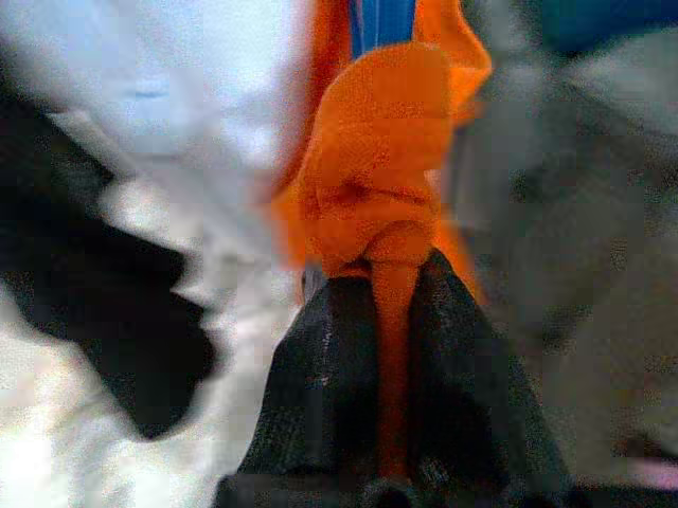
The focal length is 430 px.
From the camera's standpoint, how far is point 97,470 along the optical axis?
762 millimetres

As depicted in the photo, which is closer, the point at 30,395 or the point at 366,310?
the point at 366,310

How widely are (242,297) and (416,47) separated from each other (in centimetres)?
88.9

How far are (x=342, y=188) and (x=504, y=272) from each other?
892mm

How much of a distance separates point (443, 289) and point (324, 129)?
3.3 cm

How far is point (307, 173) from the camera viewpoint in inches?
3.03

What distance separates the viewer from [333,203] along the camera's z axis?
7.6cm

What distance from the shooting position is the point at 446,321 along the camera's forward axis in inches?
2.53

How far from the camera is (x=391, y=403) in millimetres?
67

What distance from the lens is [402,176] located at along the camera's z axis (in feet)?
0.232

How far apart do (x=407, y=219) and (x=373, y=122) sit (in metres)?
0.017

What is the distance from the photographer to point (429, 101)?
69mm

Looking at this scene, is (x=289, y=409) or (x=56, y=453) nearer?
(x=289, y=409)

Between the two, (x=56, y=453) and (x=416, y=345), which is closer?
(x=416, y=345)

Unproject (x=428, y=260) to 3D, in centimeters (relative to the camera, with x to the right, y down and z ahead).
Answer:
(1.6, 0.2, 7.7)

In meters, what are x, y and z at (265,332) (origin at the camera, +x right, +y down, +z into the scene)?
(-0.154, 0.170, 0.869)

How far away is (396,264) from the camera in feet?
0.240

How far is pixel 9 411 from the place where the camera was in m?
0.819

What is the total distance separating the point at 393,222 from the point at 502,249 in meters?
0.888

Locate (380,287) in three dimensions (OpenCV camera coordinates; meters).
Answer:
(0.007, 0.006, 0.072)

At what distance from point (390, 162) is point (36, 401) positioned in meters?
1.013
